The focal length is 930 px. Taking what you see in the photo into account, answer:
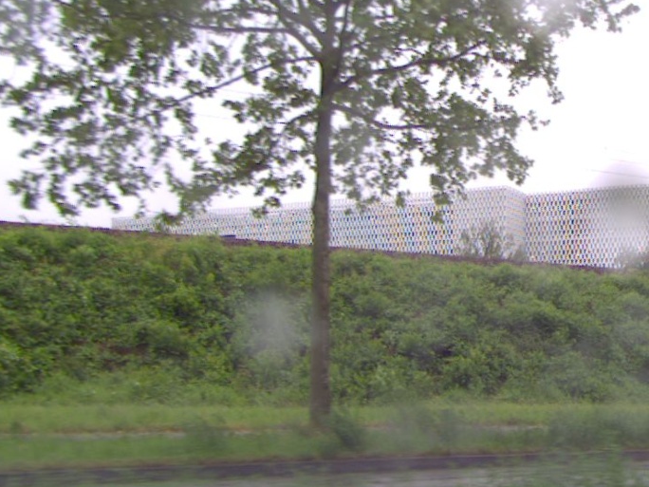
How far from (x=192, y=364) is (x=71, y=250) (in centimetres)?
605

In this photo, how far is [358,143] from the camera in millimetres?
17576

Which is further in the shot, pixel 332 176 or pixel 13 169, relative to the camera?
pixel 332 176

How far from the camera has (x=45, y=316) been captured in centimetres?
2755

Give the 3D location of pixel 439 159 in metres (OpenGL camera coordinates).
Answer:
(1.95, 1.36, -15.80)

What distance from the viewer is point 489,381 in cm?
2991

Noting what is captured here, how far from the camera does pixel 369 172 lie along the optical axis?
17906 mm

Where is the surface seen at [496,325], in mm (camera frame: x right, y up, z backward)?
(5975, -2682, -32018)

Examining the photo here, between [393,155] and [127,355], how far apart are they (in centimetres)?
1225

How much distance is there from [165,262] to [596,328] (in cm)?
1548

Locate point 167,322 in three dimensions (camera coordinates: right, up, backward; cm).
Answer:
(-434, -219, -2758)

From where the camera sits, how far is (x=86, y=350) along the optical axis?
26675 millimetres

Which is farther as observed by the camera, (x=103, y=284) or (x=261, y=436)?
(x=103, y=284)

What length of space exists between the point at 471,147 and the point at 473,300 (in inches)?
651

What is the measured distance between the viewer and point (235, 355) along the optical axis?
82.7ft

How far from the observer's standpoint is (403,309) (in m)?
32.7

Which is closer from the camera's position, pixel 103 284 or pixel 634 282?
pixel 103 284

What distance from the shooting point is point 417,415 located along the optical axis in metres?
14.2

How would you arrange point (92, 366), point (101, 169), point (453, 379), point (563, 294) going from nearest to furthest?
1. point (101, 169)
2. point (92, 366)
3. point (453, 379)
4. point (563, 294)

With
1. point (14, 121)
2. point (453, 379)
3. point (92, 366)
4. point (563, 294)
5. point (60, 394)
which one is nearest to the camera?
point (14, 121)

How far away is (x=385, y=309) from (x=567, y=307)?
6734 mm

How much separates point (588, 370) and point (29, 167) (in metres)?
20.9

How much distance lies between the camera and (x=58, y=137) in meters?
13.8
